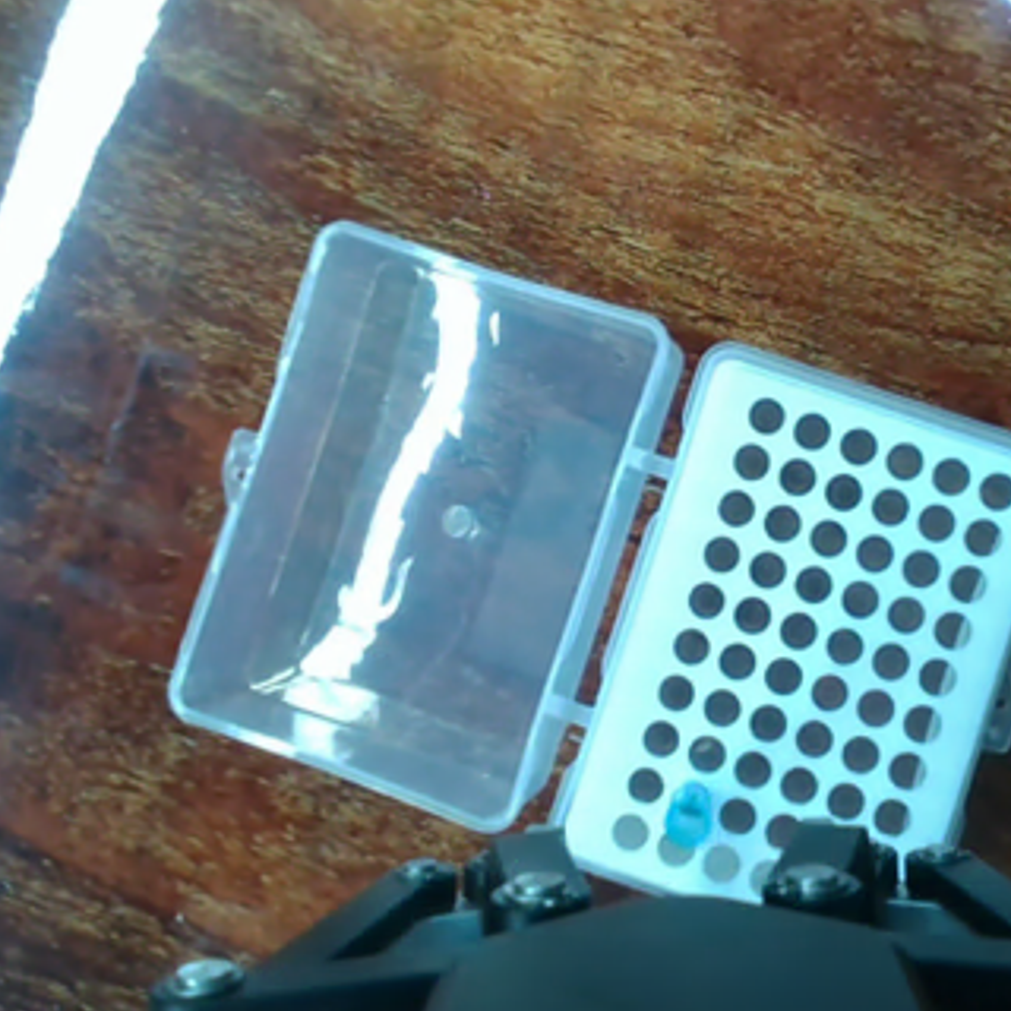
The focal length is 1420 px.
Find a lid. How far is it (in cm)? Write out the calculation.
Pixel: (434, 494)
Edges: (349, 779), (507, 278)
Span in the image = sqrt((507 - 349)^2 + (779 - 278)^2) = 525 px
Real span: about 12.7 cm
Distance = focal length * real span / span in the image = 1420 * 12.7 / 525 = 34.4 cm
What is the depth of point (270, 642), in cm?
35.7
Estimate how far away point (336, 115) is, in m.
0.36
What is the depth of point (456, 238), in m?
0.36
